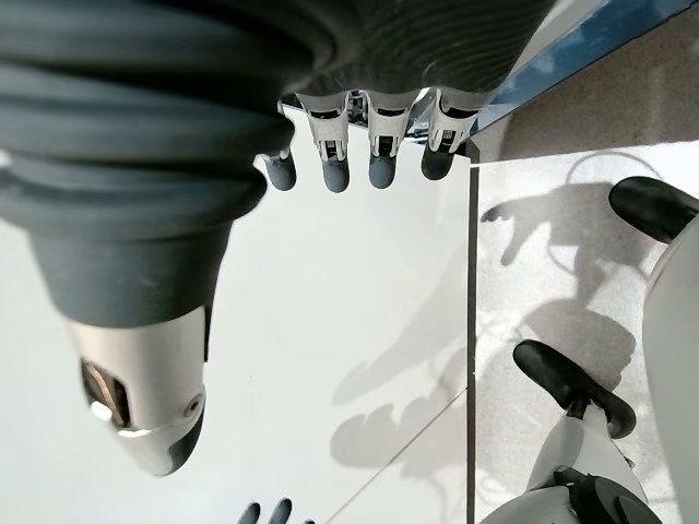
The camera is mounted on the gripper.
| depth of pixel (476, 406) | 72.9 cm |
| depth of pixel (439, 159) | 15.6 cm |
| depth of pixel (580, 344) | 60.9 cm |
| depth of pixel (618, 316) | 57.3 cm |
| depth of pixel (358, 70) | 7.2 cm |
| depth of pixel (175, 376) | 6.9 cm |
